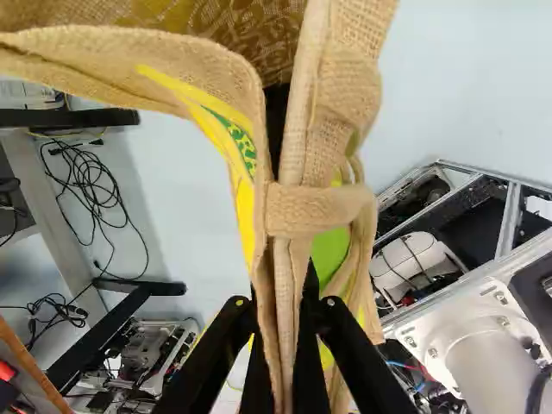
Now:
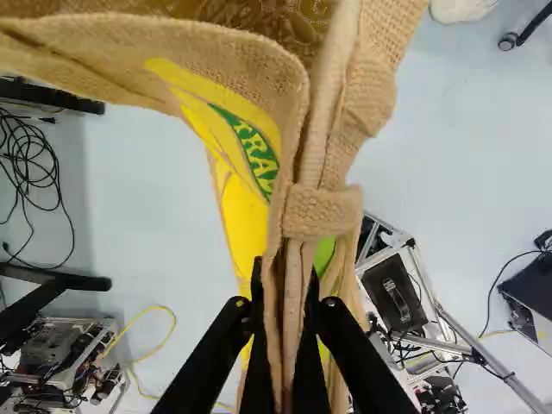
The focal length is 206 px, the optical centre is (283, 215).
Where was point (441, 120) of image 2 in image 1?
out of view
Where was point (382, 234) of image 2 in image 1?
[529, 200]
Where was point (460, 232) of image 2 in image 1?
out of view
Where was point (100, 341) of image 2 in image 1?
[184, 343]
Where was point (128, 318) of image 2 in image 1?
[206, 318]
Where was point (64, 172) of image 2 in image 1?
[123, 189]
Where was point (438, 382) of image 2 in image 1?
out of view
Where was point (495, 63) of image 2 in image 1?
out of view
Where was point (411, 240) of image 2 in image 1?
out of view
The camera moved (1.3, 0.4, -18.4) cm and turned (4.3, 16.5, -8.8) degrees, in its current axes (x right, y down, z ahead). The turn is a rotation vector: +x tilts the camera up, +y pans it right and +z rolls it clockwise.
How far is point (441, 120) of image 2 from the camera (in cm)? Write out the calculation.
Match in image 1: out of view, so can't triangulate
Depth ≈ 101.4 cm
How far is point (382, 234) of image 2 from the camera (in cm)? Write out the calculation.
Match in image 1: (529, 200)
Lens distortion: too large to triangulate
Depth ≈ 66.9 cm
